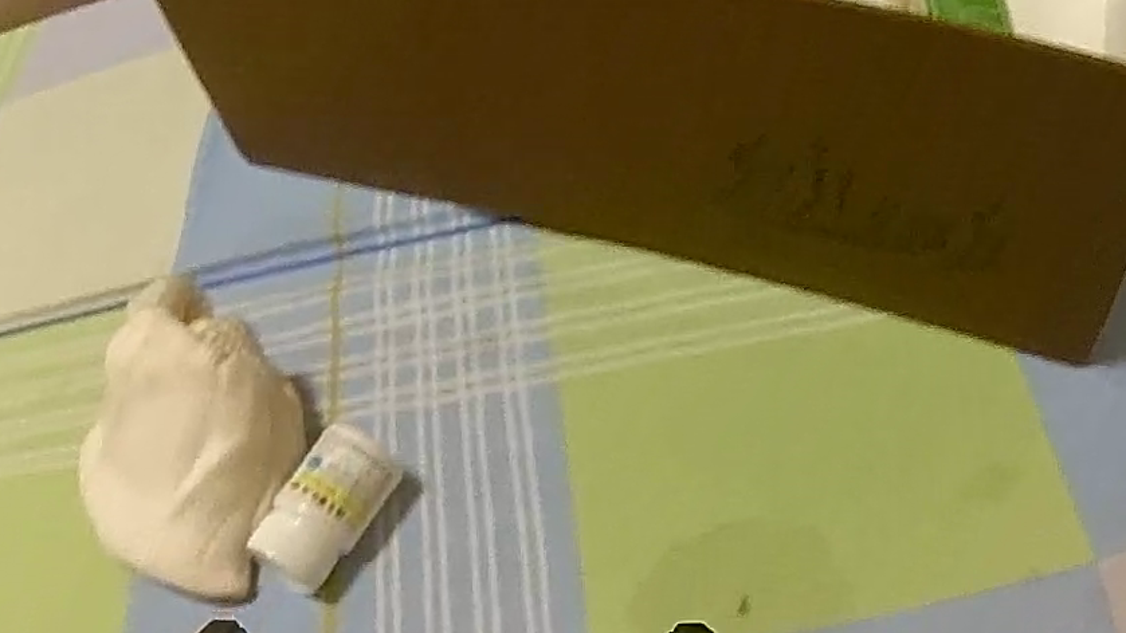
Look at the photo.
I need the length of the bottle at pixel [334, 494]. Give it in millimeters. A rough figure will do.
Approximately 47 millimetres.

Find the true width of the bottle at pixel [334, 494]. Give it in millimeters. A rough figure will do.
Approximately 26 millimetres.

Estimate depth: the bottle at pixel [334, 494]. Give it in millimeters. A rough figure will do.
Approximately 287 millimetres.

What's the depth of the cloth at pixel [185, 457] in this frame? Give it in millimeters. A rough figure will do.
Approximately 294 millimetres.

